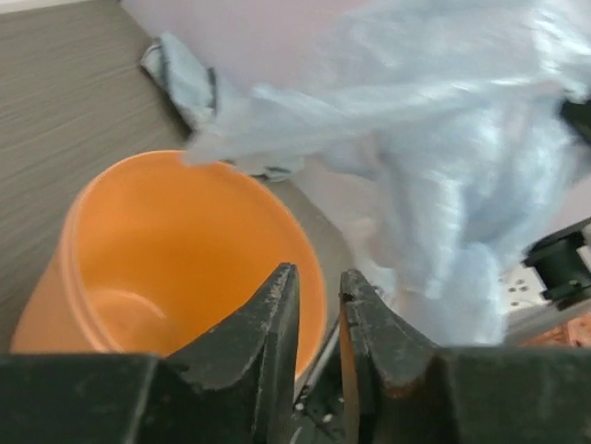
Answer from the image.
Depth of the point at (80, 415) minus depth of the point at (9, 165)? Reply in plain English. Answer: I'd say -60.0 cm.
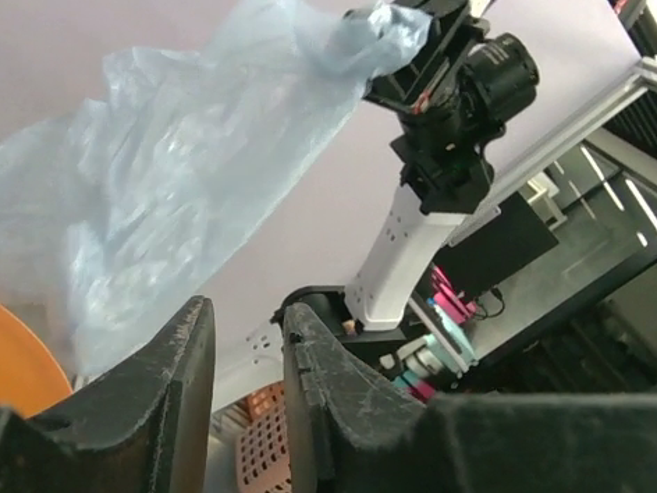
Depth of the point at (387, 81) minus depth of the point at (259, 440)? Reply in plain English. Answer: I'd say -60.5 cm.
